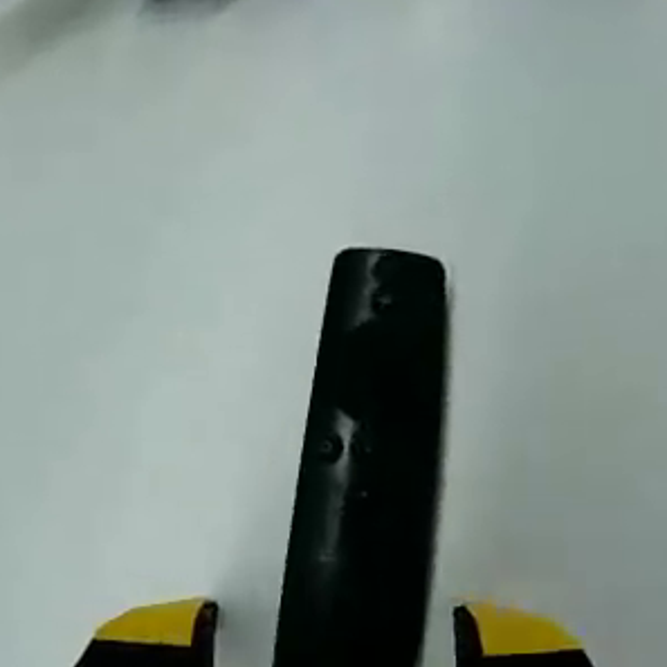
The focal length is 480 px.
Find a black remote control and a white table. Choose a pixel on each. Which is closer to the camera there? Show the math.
Black remote control: pixel (367, 490), depth ≈ 12.8 cm
White table: pixel (3, 351), depth ≈ 15.9 cm
Compare the depths: 12.8 < 15.9
Answer: black remote control
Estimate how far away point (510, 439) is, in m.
0.147
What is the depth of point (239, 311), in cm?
16.5
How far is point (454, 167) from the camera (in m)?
0.192
